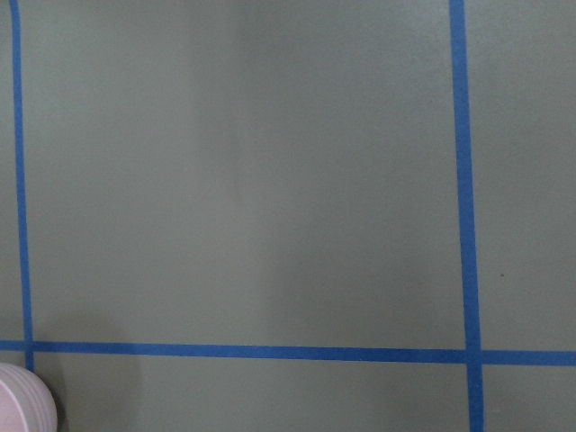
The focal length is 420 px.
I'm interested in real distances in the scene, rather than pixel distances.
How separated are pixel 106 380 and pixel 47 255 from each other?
5.10 inches

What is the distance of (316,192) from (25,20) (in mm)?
332

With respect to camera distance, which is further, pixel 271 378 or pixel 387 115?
pixel 271 378

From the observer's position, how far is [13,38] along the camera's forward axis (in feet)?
1.314

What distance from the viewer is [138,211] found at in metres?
0.366

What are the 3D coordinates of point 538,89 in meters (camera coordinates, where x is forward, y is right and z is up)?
(0.285, 0.173, 0.086)

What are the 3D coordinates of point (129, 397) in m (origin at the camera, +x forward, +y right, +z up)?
(0.368, -0.141, -0.162)

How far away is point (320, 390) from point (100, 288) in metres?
0.215

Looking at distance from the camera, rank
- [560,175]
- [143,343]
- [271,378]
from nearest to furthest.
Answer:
[560,175] → [271,378] → [143,343]

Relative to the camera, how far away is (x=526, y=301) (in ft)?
0.941

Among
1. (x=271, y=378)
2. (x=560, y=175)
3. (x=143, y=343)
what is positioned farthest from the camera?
(x=143, y=343)

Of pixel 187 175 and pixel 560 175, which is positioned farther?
pixel 187 175

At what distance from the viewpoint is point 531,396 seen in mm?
286

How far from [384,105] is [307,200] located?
92 mm

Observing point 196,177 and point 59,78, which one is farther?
point 59,78

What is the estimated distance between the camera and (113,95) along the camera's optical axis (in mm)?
373

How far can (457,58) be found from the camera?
0.298 m

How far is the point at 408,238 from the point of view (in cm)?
30.7

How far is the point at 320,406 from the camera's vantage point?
32.4cm

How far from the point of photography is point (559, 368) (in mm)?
281

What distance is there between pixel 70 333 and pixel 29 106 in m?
0.219

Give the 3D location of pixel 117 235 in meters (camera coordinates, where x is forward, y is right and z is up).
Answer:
(0.372, -0.153, -0.019)

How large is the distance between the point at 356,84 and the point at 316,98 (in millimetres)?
33
